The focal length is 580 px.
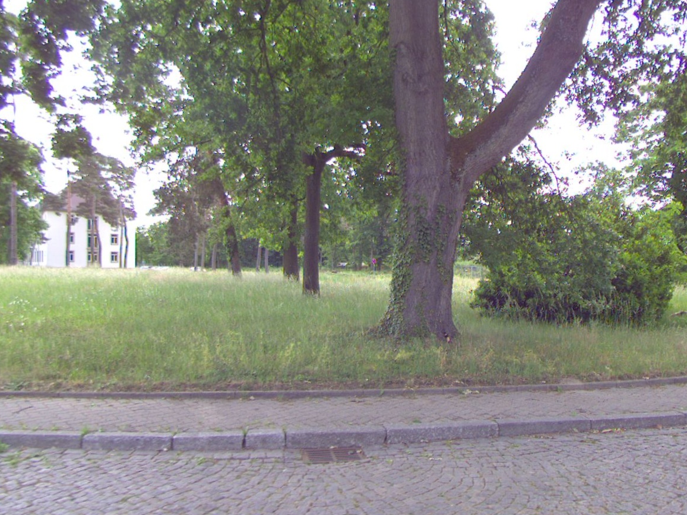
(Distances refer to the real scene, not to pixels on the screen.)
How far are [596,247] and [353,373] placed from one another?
635cm

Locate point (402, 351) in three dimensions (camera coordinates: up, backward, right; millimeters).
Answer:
(-1358, -8697, 901)

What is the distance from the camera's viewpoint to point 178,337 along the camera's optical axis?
9475 millimetres

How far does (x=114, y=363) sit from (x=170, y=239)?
2866 cm

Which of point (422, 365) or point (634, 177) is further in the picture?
point (634, 177)

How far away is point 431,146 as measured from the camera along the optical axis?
950 cm

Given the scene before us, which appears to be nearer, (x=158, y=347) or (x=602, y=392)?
(x=602, y=392)

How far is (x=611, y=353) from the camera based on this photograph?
9.68m

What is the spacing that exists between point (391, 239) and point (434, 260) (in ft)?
3.14

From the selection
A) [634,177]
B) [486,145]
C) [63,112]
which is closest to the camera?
[63,112]

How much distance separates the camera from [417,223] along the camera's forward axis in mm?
9852

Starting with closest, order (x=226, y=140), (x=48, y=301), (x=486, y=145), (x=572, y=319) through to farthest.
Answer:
(x=486, y=145) < (x=226, y=140) < (x=572, y=319) < (x=48, y=301)

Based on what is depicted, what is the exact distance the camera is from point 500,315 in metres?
15.8

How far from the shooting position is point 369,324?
10746 mm

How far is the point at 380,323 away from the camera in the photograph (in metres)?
10.3

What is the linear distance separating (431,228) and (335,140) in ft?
7.03

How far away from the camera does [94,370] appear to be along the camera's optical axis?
759cm

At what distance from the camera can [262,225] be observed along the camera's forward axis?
124ft

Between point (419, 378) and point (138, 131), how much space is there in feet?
24.0

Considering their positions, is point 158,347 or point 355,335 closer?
point 158,347

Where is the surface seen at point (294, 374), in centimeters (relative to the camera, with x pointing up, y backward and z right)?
(-143, -743, -62)

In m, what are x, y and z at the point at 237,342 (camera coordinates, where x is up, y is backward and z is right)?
(-1.19, -8.54, -1.54)

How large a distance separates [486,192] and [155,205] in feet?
87.0
